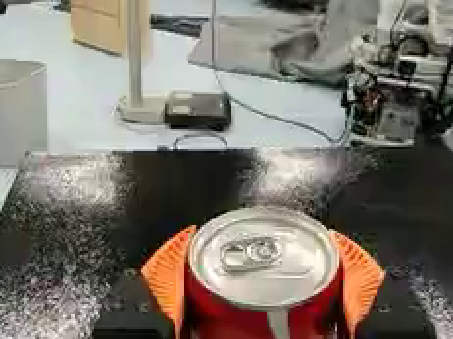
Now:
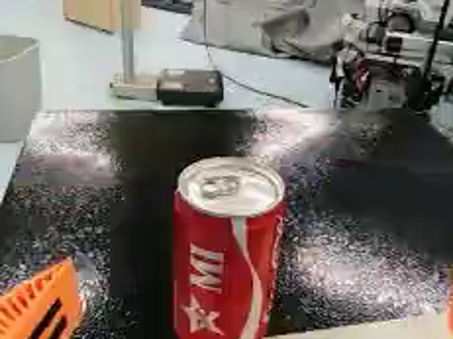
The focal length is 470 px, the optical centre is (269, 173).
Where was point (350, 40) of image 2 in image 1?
[360, 63]
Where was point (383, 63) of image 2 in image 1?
[395, 87]
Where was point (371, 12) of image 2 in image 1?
[383, 35]
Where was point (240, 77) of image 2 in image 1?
[248, 100]
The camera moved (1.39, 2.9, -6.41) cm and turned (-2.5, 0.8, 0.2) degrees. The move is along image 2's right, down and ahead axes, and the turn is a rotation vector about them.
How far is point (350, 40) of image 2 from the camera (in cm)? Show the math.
In image 1: (360, 63)
Lens distortion: small
Without the rotation = (360, 63) rotated by (2.5, -0.8, -0.2) degrees = (354, 41)
Disparity in x = 354 − 350 = 4 px, too small to triangulate
Depth ≈ 243.1 cm
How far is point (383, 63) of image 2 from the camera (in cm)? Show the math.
In image 1: (395, 87)
Lens distortion: small
Without the rotation = (395, 87) rotated by (2.5, -0.8, -0.2) degrees = (389, 66)
Disparity in x = 389 − 383 = 6 px, too small to triangulate
Depth ≈ 238.4 cm
